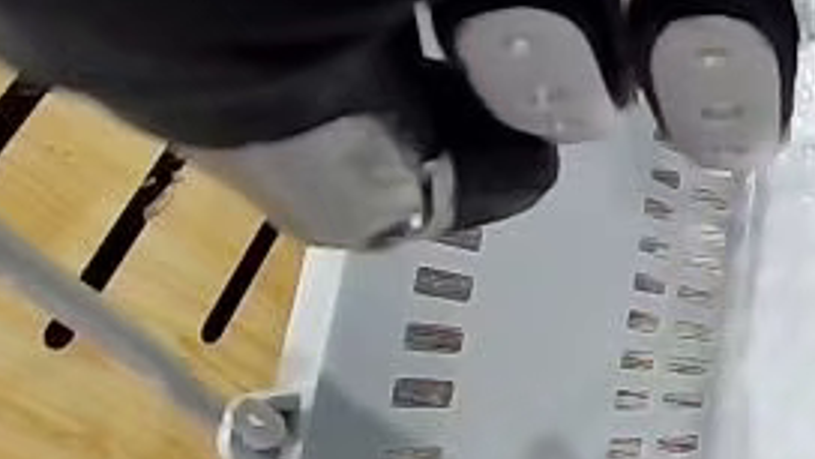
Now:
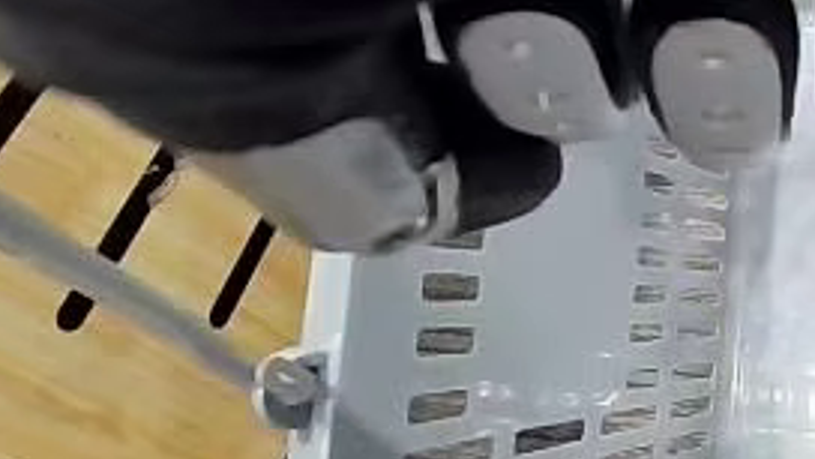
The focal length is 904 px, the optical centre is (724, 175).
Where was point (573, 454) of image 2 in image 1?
out of view
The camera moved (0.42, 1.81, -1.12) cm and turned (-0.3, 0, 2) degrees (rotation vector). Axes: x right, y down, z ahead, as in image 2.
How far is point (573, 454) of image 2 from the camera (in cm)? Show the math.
In image 1: out of view, so can't triangulate
Depth ≈ 28.9 cm
